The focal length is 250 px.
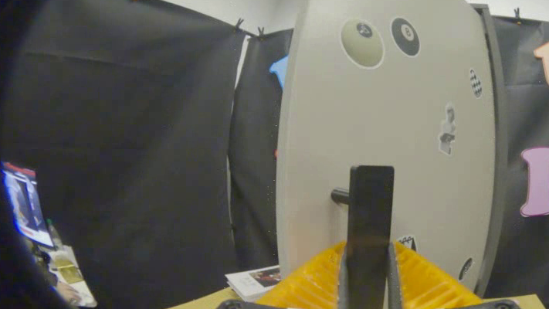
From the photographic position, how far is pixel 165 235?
0.999 metres

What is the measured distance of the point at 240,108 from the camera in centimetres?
129.5

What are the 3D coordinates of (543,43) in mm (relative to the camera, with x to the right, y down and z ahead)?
(965, -519, 418)

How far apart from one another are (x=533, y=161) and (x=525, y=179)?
0.086m

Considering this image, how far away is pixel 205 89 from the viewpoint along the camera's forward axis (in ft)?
3.732

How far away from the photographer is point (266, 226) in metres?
1.166

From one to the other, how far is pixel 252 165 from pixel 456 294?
117.4 centimetres

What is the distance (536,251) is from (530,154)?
0.457 meters

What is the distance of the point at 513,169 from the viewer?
555mm

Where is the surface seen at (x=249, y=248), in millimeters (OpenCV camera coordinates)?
(-167, 552, 1228)

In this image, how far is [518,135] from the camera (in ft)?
1.779

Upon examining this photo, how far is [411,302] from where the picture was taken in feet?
0.234

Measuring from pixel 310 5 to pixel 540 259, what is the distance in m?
1.148

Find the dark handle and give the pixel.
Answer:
(371,235)

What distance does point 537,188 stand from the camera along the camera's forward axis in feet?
1.589

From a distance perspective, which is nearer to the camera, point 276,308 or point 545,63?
point 276,308

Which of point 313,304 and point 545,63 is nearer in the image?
point 313,304
